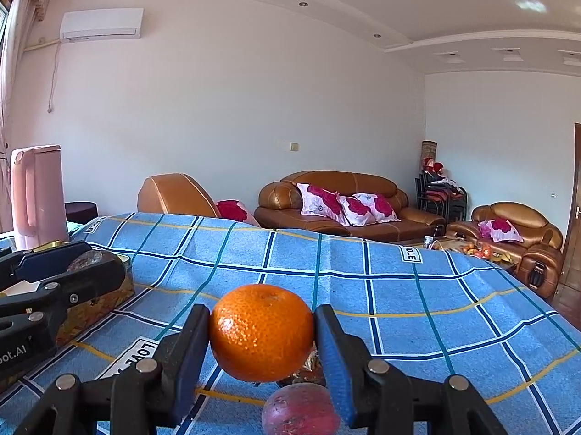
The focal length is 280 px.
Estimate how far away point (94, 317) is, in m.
0.284
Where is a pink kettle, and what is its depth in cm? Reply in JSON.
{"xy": [38, 205], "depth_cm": 43.5}
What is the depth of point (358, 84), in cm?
307.6
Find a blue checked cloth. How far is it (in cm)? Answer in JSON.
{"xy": [438, 315], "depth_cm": 30.1}
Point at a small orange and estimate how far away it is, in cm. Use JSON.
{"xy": [262, 335], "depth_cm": 10.0}
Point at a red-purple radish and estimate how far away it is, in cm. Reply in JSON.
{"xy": [301, 420], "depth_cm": 14.3}
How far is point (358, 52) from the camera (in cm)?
295.2
